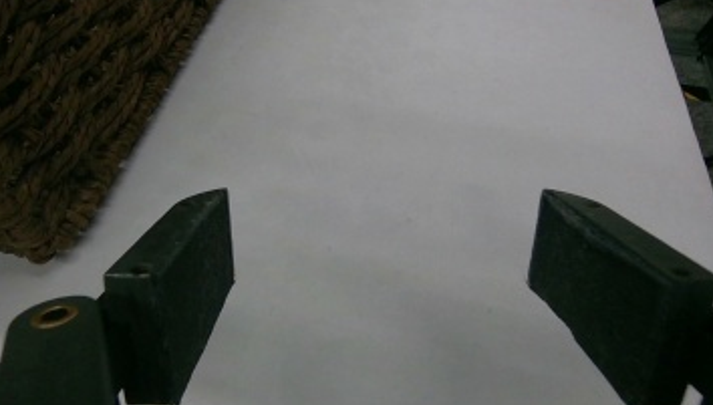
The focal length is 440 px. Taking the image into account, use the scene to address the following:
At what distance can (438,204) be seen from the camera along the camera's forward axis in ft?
0.490

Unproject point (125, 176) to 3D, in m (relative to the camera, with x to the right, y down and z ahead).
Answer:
(-0.081, -0.009, 0.151)

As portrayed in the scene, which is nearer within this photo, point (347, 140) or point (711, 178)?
point (347, 140)

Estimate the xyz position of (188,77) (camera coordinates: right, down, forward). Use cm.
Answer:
(-7.0, -5.2, 17.8)

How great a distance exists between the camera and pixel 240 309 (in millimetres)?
129

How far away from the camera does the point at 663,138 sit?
16.7 centimetres

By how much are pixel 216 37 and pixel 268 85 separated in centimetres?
4.0

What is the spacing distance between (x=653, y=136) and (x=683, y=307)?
0.419 ft

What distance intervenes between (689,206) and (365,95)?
0.121 metres

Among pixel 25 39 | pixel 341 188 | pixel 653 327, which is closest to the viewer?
pixel 653 327

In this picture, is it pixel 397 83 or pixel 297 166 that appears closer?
pixel 297 166

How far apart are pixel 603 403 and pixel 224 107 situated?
15.7 centimetres

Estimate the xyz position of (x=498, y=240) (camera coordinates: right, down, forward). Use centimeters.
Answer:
(4.6, 1.2, 14.3)

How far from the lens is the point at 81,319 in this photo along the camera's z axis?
0.203 feet

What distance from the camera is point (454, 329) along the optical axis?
5.03 inches

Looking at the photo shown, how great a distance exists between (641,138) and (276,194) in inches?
5.42

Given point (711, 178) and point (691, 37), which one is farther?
point (691, 37)

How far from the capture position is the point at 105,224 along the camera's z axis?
14.2cm

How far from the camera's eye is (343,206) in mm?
148

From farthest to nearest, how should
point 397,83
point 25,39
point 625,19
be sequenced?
point 625,19, point 397,83, point 25,39

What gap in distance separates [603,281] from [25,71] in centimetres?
14.1

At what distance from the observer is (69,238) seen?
0.132 meters

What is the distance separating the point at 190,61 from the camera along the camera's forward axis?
0.183 meters
